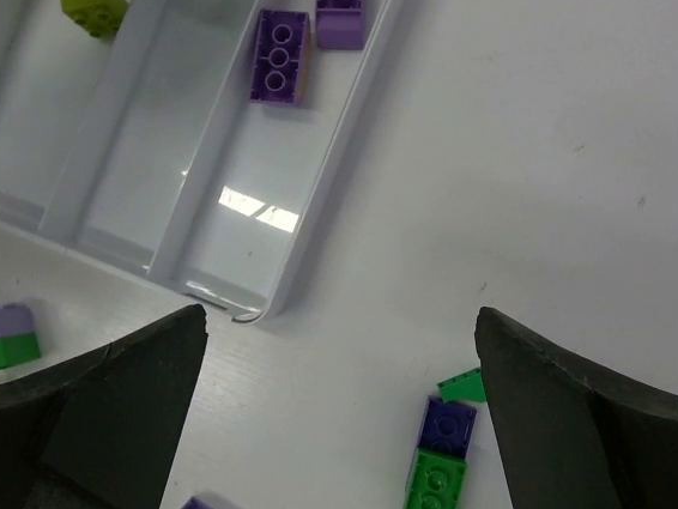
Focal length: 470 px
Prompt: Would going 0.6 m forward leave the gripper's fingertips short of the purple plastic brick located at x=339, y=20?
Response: no

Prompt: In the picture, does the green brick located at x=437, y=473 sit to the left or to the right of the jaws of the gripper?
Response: right

